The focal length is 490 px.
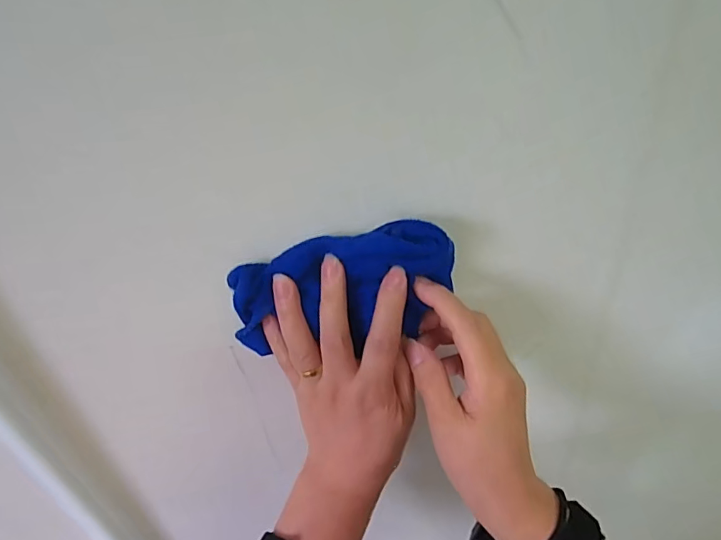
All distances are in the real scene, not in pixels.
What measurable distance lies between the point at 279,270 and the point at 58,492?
0.860 ft

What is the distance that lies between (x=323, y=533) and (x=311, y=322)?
0.13m

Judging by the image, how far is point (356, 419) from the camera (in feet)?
1.00

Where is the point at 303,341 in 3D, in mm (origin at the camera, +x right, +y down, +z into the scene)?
(-35, 44, 294)

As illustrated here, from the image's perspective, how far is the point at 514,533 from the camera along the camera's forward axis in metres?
0.28

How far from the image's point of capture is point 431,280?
298 mm

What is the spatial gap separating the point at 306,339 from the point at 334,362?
23mm

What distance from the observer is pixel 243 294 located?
0.951ft

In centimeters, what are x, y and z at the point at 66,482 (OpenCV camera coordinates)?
(-22.4, 16.2, 35.8)

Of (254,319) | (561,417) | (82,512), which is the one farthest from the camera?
(561,417)

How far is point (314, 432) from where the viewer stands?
327mm

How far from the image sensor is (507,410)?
276 mm

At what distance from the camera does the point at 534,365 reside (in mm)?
425

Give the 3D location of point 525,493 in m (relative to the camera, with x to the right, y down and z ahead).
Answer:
(0.092, 0.126, 0.273)

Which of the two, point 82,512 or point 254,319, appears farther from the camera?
point 82,512

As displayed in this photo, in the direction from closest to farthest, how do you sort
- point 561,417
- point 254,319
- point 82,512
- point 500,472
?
point 500,472, point 254,319, point 82,512, point 561,417

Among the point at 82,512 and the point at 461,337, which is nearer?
the point at 461,337

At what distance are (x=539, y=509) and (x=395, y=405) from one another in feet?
0.32

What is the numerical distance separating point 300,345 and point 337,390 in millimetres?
38

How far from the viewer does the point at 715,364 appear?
1.08m

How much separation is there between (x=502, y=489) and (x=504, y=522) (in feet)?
0.07

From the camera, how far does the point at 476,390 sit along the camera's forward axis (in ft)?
0.91

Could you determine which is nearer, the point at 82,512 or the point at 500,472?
the point at 500,472
